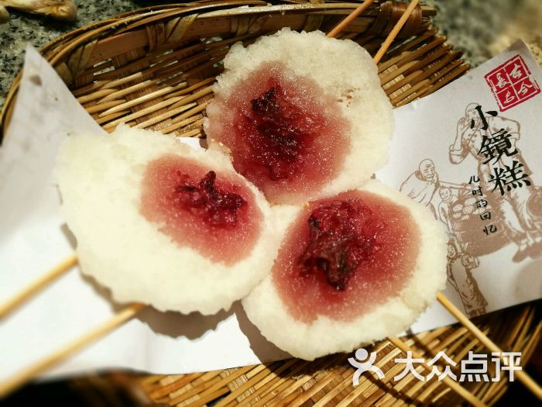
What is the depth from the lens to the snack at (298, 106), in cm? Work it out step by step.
Edge pixels: (203, 125), (393, 125)
True span parallel to the image plane ~ 8.0 cm
Span in the image = 393 - 203 = 190 px
Focal length ~ 420 px
Depth = focal length * true span / span in the image = 420 * 8.0 / 190 = 17.7 cm
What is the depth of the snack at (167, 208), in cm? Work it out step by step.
Edge pixels: (62, 215), (278, 215)
True span parallel to the image plane ~ 7.8 cm
Span in the image = 278 - 62 = 216 px
Depth = focal length * true span / span in the image = 420 * 7.8 / 216 = 15.2 cm
